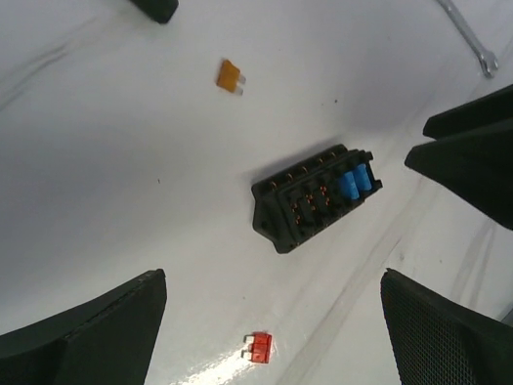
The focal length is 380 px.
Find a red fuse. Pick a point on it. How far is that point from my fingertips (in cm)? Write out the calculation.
Where the fingertips would meet: at (256, 274), depth ≈ 15.0 cm
Red fuse: at (260, 341), depth ≈ 25.4 cm
Ahead = object depth − fingertip depth = 25.4 − 15.0 = 10.4 cm
Right of the fingertips ≈ -0.2 cm
Down from the fingertips ≈ 5.7 cm
Straight-line distance = √(ahead² + right² + down²) = √(10.4² + (-0.2)² + 5.7²) = 11.9 cm
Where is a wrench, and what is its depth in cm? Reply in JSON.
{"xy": [489, 61], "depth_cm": 48.1}
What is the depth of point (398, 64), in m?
0.369
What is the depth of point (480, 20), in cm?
48.2
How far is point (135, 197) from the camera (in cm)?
21.2
